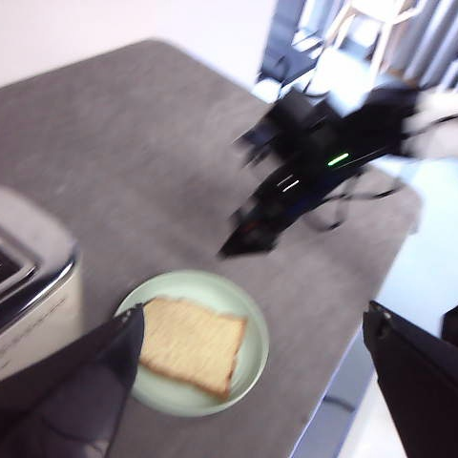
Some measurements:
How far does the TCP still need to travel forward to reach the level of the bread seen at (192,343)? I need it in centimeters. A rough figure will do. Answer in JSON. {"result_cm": 35}
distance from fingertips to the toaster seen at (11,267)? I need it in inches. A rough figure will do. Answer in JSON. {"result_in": 13}
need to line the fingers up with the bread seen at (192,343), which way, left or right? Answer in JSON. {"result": "left"}
